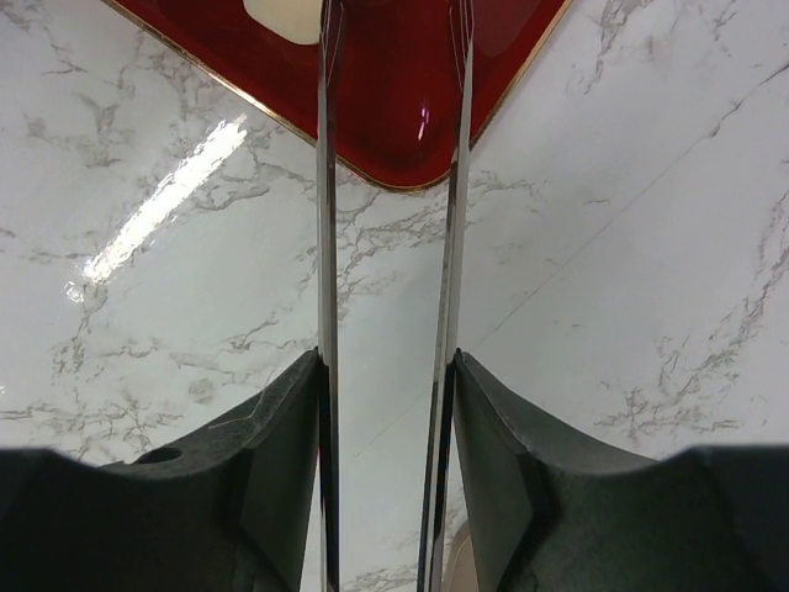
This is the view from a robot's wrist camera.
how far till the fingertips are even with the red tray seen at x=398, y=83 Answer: 127 millimetres
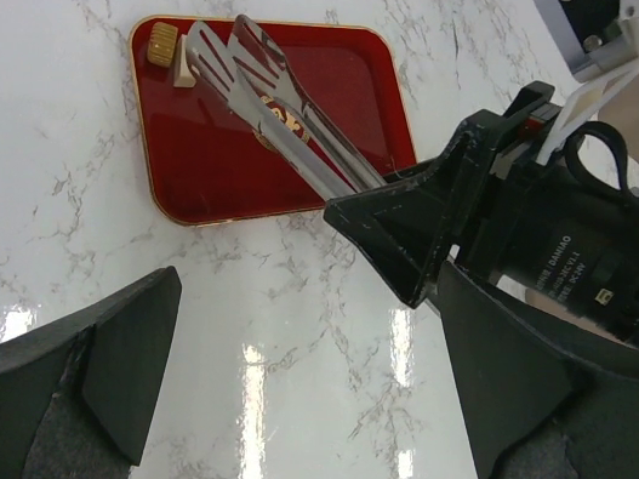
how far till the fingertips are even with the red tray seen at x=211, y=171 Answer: 188 millimetres
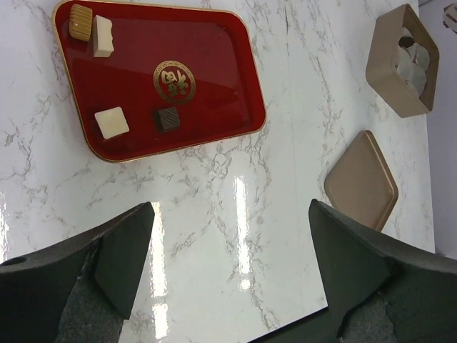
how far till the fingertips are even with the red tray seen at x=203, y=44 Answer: 289 millimetres
